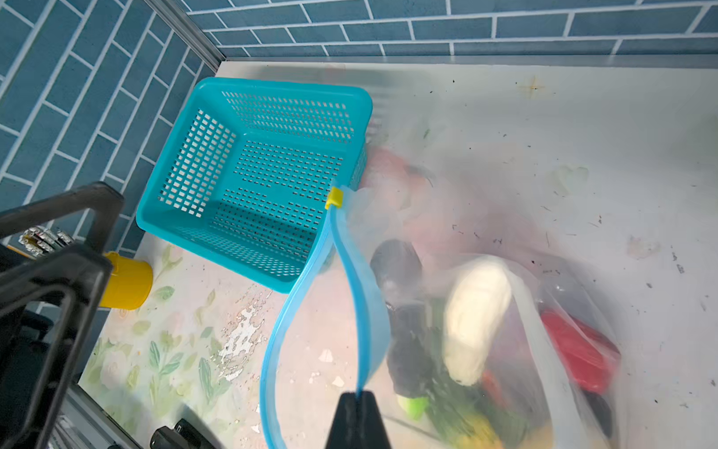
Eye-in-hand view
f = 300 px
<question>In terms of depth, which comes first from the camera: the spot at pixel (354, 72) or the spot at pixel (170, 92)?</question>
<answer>the spot at pixel (354, 72)</answer>
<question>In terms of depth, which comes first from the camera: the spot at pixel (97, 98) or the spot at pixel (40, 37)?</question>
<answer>the spot at pixel (40, 37)</answer>
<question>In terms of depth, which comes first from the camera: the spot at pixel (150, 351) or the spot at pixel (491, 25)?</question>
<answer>the spot at pixel (491, 25)</answer>
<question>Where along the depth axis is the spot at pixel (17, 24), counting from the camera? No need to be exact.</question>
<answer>46 centimetres</answer>
